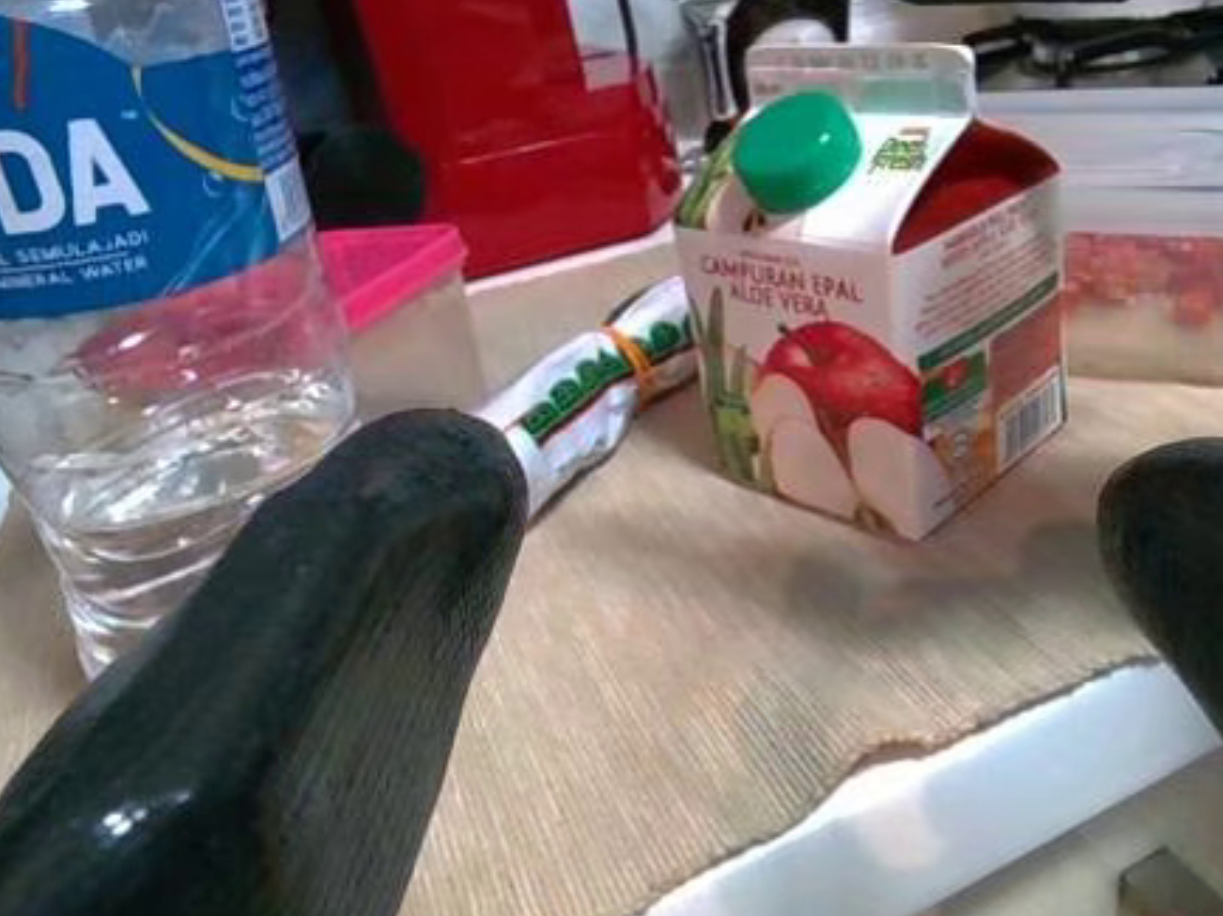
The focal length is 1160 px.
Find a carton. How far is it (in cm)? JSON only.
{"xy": [874, 325], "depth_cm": 24.5}
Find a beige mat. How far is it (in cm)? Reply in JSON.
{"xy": [717, 618], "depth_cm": 24.7}
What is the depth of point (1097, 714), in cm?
21.9
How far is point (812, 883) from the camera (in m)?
0.197
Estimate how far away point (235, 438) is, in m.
0.198
